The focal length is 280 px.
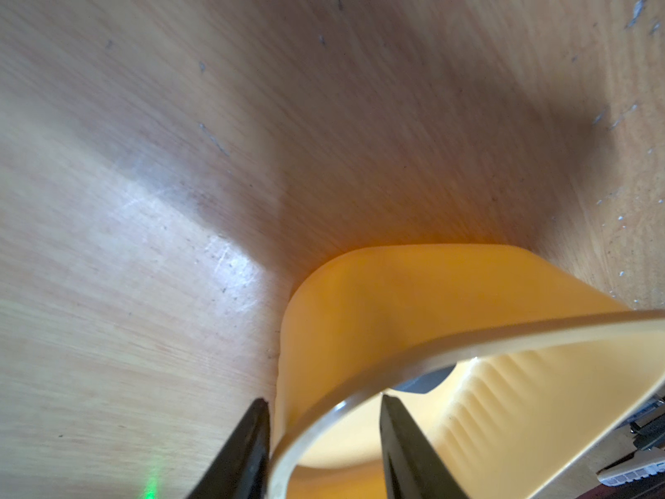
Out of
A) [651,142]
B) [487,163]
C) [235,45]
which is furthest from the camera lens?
[651,142]

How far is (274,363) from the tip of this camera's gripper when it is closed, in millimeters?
67

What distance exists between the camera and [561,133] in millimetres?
128

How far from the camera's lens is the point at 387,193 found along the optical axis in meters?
0.119

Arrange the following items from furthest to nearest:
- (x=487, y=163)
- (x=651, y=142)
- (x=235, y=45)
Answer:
1. (x=651, y=142)
2. (x=487, y=163)
3. (x=235, y=45)

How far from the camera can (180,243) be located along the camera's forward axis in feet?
0.344

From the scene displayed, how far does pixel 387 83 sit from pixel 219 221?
0.248 feet

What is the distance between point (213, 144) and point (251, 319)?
0.078m

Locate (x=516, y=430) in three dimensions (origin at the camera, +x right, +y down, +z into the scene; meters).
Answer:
(0.105, 0.098, 0.164)

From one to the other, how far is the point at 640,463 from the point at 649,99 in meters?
0.704

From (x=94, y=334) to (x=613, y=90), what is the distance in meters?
0.241

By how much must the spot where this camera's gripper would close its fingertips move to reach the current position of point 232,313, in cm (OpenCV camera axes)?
(-4.3, -2.3, 3.4)

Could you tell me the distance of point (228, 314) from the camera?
0.422ft

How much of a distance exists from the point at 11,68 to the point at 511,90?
0.157 meters

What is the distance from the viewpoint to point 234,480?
0.199 feet

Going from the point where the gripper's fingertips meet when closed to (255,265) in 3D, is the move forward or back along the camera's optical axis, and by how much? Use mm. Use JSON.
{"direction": "forward", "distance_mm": 24}

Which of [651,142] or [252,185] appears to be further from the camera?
[651,142]

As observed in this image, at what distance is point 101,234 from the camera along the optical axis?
0.313 feet

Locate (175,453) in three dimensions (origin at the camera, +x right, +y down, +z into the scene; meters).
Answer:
(-0.101, 0.122, 0.174)

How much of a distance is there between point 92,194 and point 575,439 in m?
0.235

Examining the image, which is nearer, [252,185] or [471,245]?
[252,185]

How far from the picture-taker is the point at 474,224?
14.2cm

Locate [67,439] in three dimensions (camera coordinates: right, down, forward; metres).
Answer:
(-0.141, 0.095, 0.142)

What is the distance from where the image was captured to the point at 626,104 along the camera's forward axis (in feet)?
0.424

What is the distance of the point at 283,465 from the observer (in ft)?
0.250

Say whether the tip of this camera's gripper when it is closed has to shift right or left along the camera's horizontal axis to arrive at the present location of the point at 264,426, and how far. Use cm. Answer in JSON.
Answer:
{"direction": "left", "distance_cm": 1.7}

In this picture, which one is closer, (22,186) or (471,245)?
(22,186)
